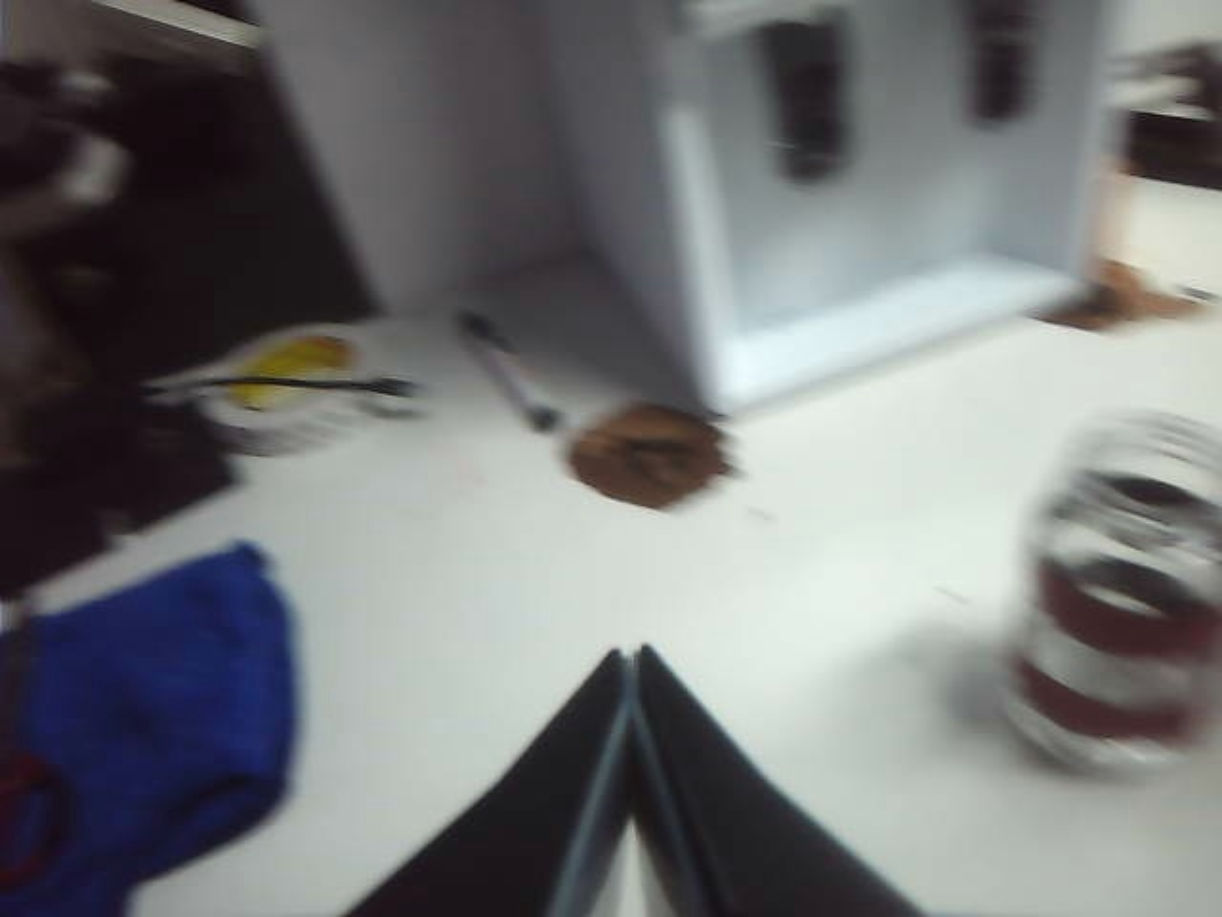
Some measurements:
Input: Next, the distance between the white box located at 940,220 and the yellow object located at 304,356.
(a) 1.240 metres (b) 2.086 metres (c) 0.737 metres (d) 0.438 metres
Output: (d)
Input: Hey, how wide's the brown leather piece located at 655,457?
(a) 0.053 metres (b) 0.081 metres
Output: (b)
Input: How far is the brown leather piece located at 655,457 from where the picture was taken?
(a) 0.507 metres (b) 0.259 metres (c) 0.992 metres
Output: (a)
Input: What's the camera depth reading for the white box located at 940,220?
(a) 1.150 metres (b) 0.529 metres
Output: (b)
